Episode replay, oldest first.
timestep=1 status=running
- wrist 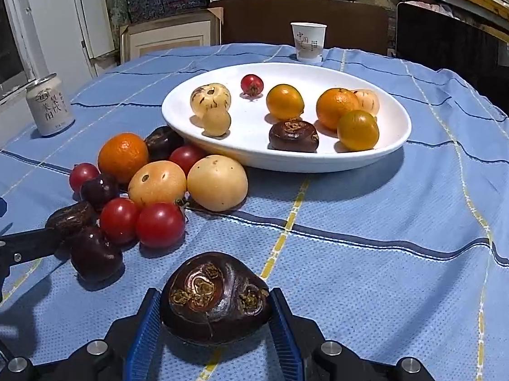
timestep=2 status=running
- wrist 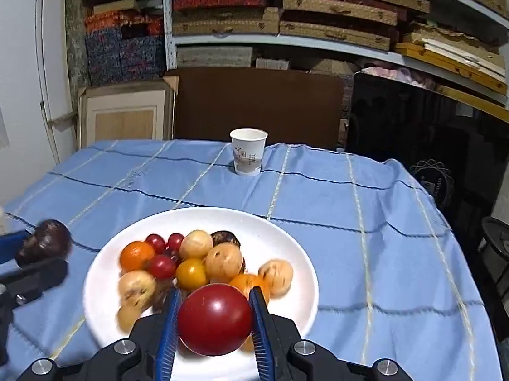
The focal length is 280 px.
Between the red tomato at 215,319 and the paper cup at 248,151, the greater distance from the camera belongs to the paper cup.
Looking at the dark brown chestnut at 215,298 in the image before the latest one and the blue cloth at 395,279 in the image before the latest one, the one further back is the blue cloth.
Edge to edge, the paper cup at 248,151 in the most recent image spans 6.2cm.
